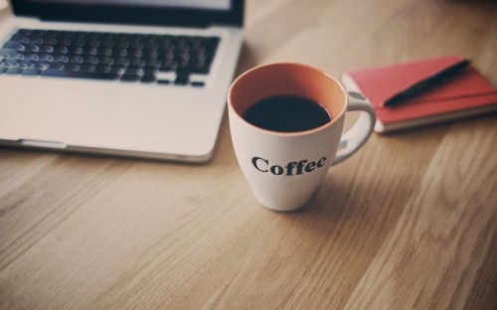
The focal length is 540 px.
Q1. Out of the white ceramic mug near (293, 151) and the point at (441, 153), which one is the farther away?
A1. the point at (441, 153)

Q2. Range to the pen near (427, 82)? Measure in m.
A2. 0.553 m

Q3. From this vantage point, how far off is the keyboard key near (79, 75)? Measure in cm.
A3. 58.0 cm

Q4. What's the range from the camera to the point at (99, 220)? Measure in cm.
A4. 48.0 cm

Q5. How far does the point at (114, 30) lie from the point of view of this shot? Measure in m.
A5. 0.644 m

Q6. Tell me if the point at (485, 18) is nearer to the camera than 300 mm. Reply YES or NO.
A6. NO

